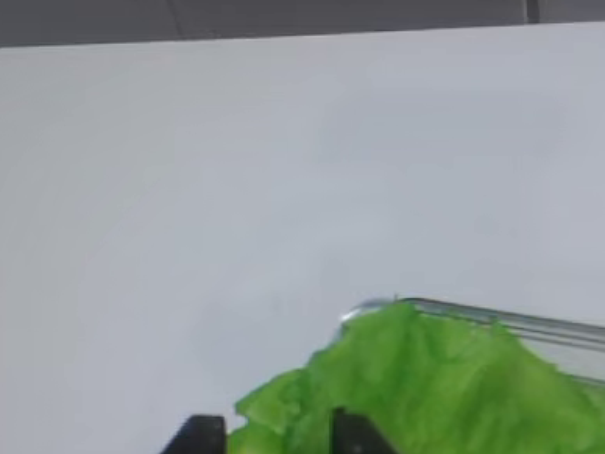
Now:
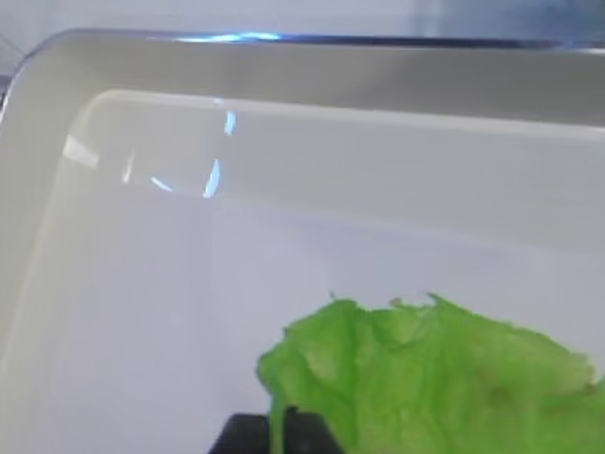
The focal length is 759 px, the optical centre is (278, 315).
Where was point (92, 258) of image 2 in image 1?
out of view
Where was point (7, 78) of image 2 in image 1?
out of view
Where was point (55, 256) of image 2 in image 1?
out of view
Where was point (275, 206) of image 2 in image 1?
out of view
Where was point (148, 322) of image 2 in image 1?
out of view
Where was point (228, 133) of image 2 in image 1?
out of view
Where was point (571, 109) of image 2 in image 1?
out of view
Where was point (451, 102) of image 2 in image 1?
out of view
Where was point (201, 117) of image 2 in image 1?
out of view
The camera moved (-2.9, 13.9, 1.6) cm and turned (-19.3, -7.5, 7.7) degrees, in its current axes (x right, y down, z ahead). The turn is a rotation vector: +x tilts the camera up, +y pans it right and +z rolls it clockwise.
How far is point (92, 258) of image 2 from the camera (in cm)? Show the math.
In image 1: out of view, so can't triangulate
Estimated depth ≈ 27.1 cm
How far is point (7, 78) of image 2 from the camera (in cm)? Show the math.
In image 1: out of view, so can't triangulate
Estimated depth ≈ 28.6 cm
